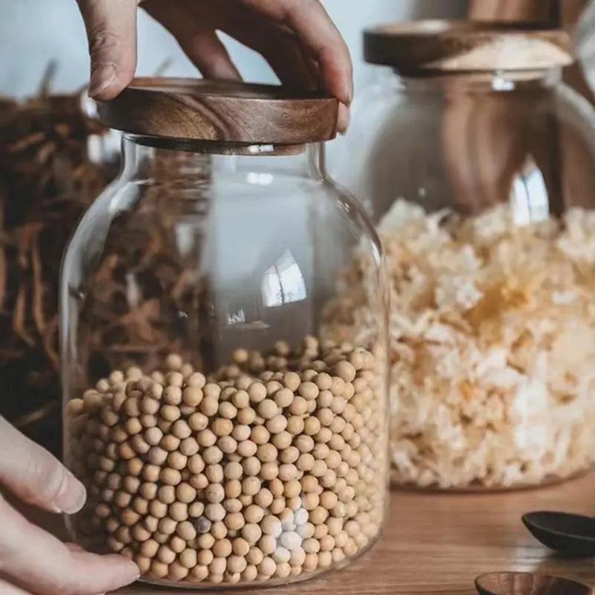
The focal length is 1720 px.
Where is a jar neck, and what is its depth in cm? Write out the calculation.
Pixel: (217, 160)
Edge pixels: (123, 158), (324, 161)
Span in pixels = √((324 - 123)² + (161 - 158)²) = 201 px
Physical span ≈ 8.4 cm
Distance = focal length · physical span / span in pixels = 1720 · 8.4 / 201 = 71.9 cm
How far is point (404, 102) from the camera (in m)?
0.831
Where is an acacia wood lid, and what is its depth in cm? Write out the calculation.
Pixel: (222, 113)
Edge pixels: (101, 106), (335, 117)
Span in pixels = √((335 - 101)² + (117 - 106)²) = 234 px
Physical span ≈ 8.9 cm
Distance = focal length · physical span / span in pixels = 1720 · 8.9 / 234 = 65.4 cm
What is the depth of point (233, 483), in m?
0.669
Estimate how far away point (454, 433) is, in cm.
77.2
